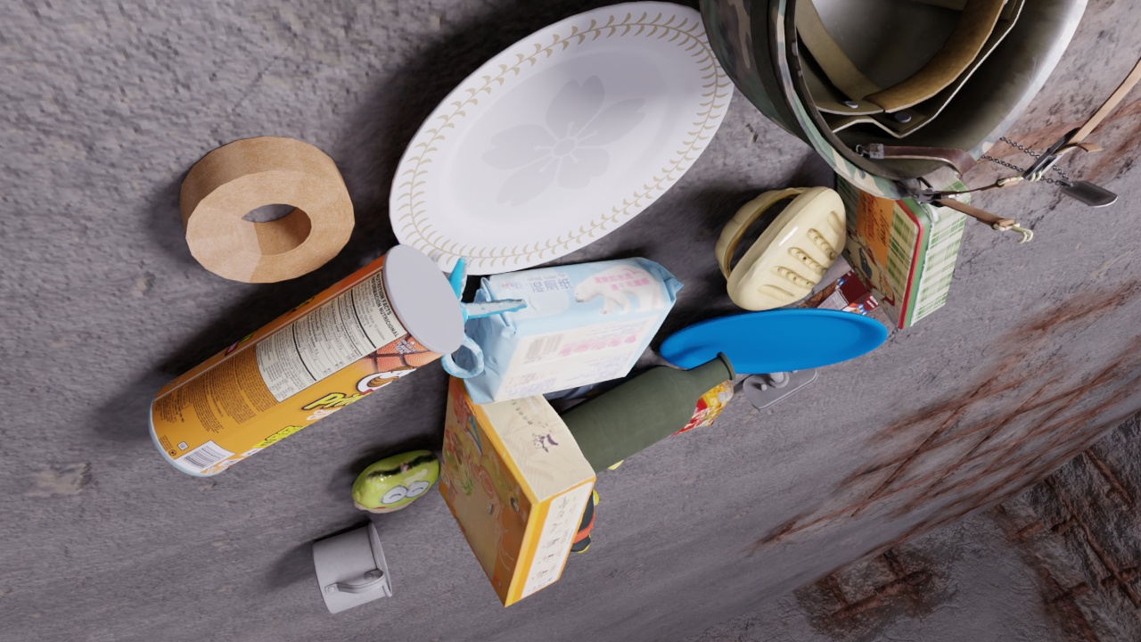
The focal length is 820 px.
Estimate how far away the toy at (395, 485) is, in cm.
82.7
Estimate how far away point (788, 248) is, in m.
0.656
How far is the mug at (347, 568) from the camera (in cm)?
89.5
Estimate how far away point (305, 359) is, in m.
0.510
